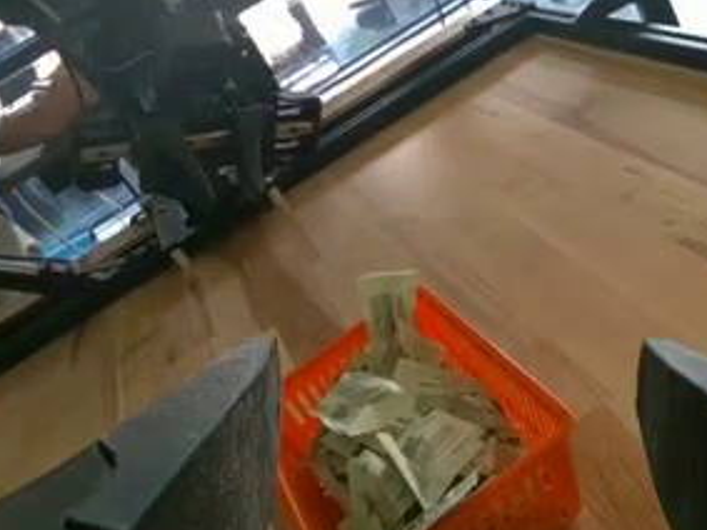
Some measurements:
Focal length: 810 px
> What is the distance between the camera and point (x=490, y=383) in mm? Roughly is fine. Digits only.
376
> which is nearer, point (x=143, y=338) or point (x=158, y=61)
point (x=158, y=61)
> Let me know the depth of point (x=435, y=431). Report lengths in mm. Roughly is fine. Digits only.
360
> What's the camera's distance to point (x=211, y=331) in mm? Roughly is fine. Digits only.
633
